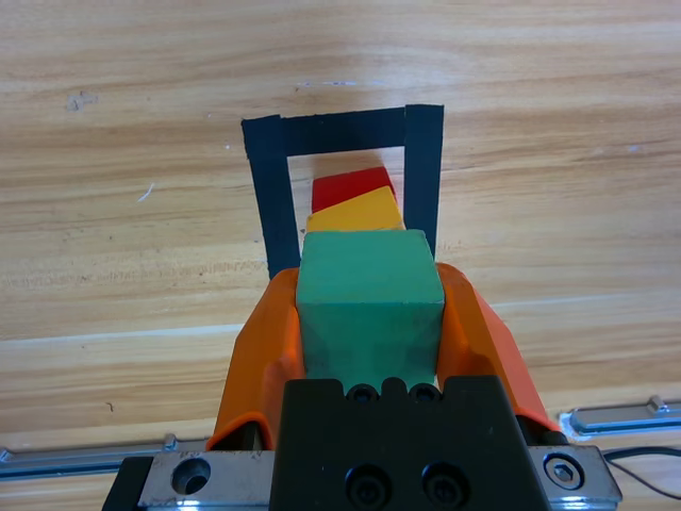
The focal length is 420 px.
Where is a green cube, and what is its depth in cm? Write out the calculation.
Location: (369, 297)
Opposite edges: (299, 312), (442, 308)
Span in the image = sqrt((442 - 299)**2 + (312 - 308)**2) = 143 px
Actual span ~ 3.9 cm
Distance = focal length * actual span / span in the image = 420 * 3.9 / 143 = 11.5 cm
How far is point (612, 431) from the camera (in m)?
0.329
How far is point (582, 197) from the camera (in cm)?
23.9
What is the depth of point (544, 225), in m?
0.247
